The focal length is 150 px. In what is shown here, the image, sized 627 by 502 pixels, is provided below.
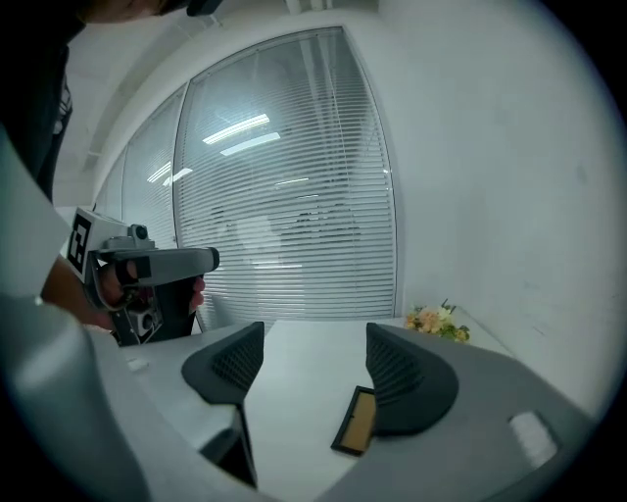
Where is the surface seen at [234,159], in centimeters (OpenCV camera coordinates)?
(-36.0, -41.5, 57.0)

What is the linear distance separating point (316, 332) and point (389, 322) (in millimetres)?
283

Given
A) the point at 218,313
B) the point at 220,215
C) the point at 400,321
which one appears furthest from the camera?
the point at 218,313

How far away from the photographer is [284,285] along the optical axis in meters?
0.618

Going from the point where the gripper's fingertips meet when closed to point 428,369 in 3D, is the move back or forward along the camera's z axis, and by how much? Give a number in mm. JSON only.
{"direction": "back", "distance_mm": 67}

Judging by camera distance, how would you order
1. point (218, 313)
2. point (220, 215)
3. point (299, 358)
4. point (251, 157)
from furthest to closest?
point (218, 313) > point (220, 215) > point (251, 157) > point (299, 358)

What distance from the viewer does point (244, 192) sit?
0.588 meters

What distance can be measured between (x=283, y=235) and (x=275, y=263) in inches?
4.79

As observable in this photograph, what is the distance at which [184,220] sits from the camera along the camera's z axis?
2.175 feet

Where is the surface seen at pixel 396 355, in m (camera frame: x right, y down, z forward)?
(0.042, 0.054, 0.060)

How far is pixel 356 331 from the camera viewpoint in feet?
1.592

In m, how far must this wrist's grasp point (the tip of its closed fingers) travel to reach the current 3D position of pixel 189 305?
0.128

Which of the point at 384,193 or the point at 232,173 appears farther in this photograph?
the point at 232,173

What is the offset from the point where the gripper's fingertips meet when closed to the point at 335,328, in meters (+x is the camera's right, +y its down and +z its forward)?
(0.092, 0.249, 0.416)

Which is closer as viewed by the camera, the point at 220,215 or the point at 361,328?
the point at 361,328

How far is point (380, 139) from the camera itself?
0.489 m

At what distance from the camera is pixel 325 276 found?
0.585 m

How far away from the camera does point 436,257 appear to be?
0.496 m

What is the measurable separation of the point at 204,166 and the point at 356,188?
0.750 m

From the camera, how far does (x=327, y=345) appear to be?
440 millimetres

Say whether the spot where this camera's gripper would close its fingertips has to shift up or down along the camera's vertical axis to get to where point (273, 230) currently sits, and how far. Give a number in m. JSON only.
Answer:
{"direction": "up", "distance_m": 0.131}

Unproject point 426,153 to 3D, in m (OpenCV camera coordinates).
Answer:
(0.458, -0.390, 0.448)

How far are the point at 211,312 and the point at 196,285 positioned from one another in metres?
0.820

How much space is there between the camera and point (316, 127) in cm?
50.7

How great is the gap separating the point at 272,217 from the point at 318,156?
1.005 ft

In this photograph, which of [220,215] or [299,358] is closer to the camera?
[299,358]

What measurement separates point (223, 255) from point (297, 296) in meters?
0.402
